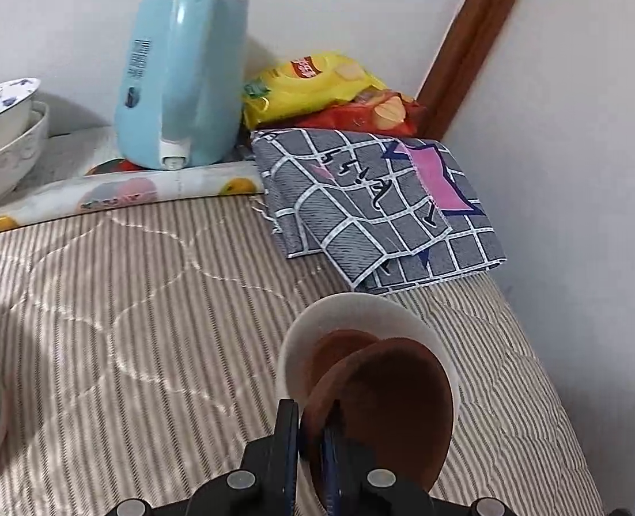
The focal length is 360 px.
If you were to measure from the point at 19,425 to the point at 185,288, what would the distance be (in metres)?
0.17

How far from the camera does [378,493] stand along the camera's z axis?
0.209 ft

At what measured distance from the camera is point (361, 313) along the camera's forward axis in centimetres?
24.0

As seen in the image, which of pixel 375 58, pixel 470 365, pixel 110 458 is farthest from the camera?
pixel 375 58

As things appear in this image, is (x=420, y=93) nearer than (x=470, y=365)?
No

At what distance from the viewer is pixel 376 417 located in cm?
12.8

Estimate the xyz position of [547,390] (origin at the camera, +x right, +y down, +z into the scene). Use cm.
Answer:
(26.5, 13.7, 32.1)

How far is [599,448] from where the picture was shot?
340 mm

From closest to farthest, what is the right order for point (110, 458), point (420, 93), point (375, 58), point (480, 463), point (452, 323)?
point (110, 458) < point (480, 463) < point (452, 323) < point (375, 58) < point (420, 93)

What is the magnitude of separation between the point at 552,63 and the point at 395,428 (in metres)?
0.55

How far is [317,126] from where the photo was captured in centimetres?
42.8

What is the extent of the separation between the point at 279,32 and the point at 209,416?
47.6cm

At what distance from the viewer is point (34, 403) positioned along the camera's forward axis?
16.9 centimetres

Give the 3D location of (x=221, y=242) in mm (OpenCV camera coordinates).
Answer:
(-87, -16, 315)

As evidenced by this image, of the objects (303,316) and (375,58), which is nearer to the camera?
(303,316)

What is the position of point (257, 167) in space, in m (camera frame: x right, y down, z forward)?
(-0.060, -0.094, 0.354)

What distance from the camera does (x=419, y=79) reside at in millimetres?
570

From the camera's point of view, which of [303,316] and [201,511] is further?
[303,316]

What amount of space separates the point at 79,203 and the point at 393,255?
0.949 feet

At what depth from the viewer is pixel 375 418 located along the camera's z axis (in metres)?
0.13

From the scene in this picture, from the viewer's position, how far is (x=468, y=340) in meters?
0.33

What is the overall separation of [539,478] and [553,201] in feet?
1.23

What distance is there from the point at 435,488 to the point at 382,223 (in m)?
0.24
